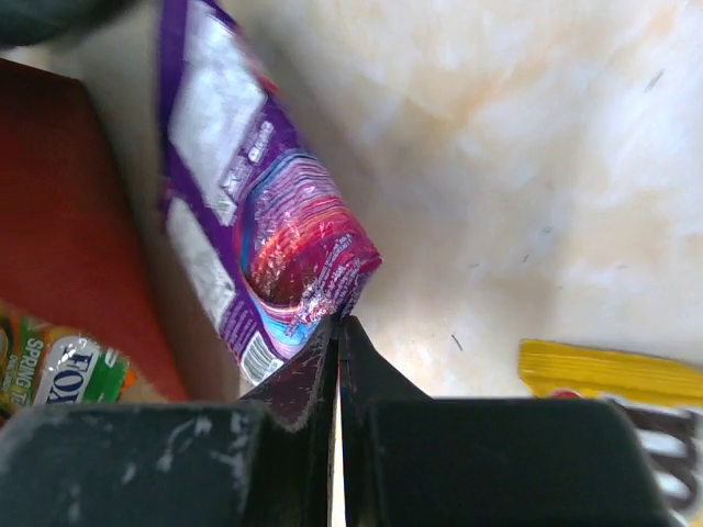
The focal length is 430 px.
- Point column 350, row 264 — depth? Measure in millimeters.
- Somewhere near 138mm.
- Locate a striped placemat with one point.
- I'd need a view that shows the striped placemat, and this one doesn't.
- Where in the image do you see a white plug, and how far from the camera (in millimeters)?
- I can't answer that: there isn't a white plug in the photo.
- Find a glossy purple candy pouch and give the pixel.
- column 264, row 220
